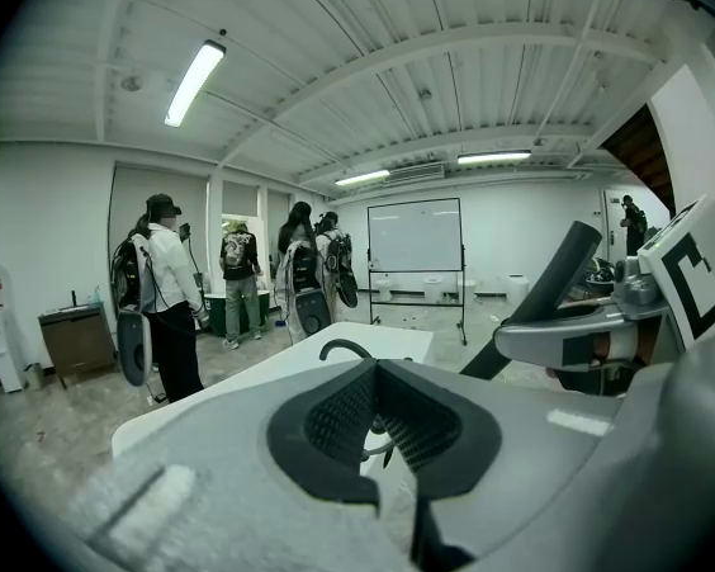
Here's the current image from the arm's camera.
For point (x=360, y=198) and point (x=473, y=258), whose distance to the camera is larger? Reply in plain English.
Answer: That's point (x=360, y=198).
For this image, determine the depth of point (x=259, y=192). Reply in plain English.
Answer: Point (x=259, y=192) sits about 3.22 metres away.
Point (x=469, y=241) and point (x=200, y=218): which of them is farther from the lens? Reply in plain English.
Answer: Looks like point (x=469, y=241).
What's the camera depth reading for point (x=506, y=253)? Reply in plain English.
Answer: About 3.15 metres from the camera.
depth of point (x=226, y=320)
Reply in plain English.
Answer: About 2.20 metres from the camera.
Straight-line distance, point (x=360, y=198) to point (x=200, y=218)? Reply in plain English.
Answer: Around 3.26 metres.
